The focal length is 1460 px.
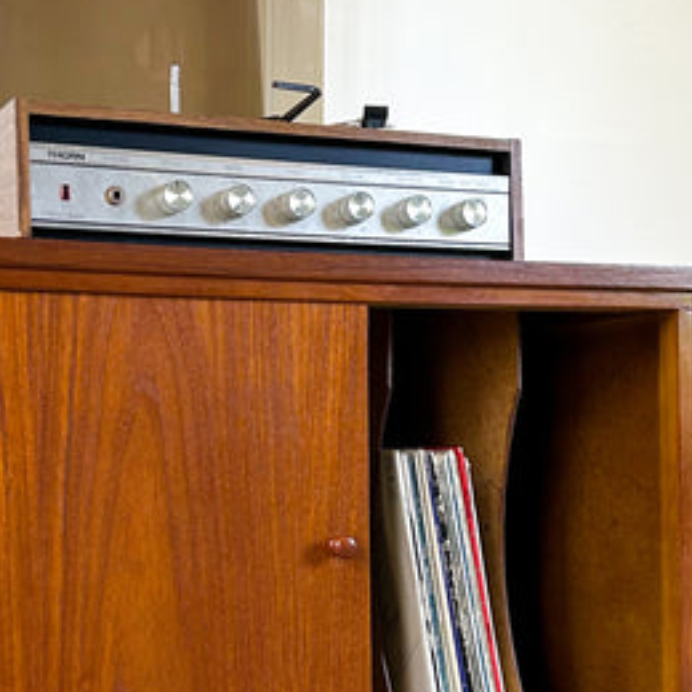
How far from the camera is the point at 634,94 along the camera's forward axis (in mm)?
2111

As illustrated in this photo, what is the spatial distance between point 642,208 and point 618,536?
0.73m

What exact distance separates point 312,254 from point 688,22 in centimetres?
106

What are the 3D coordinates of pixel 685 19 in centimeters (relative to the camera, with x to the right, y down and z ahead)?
(48, -46, 215)

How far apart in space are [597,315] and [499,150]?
0.19 meters

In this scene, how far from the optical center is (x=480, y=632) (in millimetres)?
1439

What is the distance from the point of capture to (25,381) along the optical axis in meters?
1.19

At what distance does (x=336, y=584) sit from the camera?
4.25 feet

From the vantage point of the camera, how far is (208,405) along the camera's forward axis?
1252mm

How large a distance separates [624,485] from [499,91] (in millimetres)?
716

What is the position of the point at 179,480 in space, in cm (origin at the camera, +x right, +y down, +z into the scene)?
(-14, 11, 124)

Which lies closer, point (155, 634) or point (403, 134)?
point (155, 634)

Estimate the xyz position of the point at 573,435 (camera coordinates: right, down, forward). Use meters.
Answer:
(0.24, 0.10, 1.59)

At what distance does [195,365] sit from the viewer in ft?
4.10

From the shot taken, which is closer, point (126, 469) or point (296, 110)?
point (126, 469)

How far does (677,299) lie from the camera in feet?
4.72

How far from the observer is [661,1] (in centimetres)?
214

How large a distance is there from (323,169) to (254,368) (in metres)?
0.23

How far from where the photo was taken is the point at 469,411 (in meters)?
1.54

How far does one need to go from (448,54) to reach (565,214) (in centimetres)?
27
